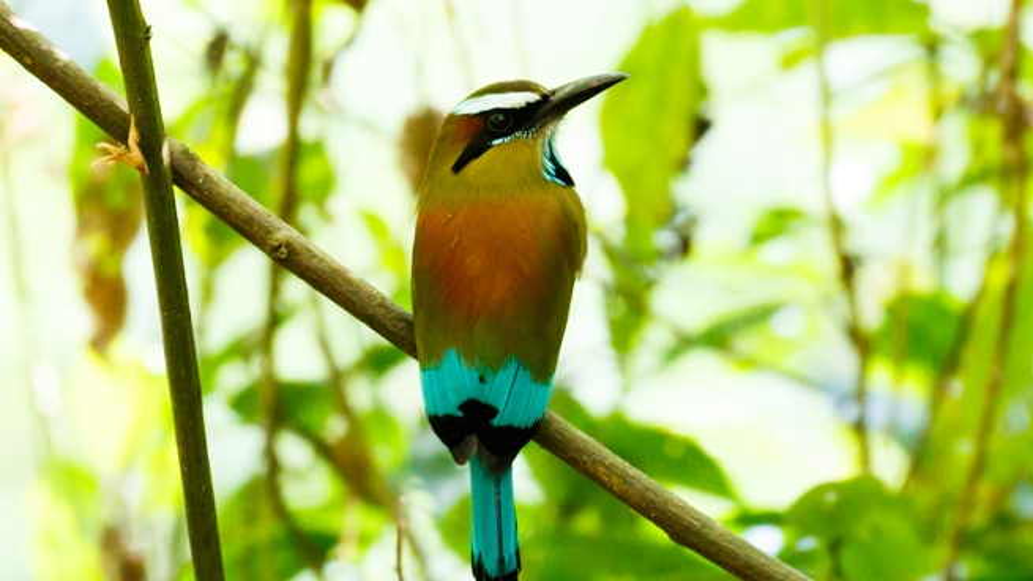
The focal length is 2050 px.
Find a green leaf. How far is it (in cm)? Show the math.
Pixel: (655, 125)
Opposite edges: (636, 254), (677, 11)
Apparent span = sqrt((677 - 636)**2 + (254 - 11)**2) = 246 px
Physical span ~ 12.4 cm
Distance from the camera = focal length * physical span / apparent span = 2050 * 12.4 / 246 = 103.3 cm
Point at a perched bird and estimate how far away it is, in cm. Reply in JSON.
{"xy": [495, 363], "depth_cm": 77.8}
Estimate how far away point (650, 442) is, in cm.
98.6
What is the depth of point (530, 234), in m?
0.819
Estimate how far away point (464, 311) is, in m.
0.790
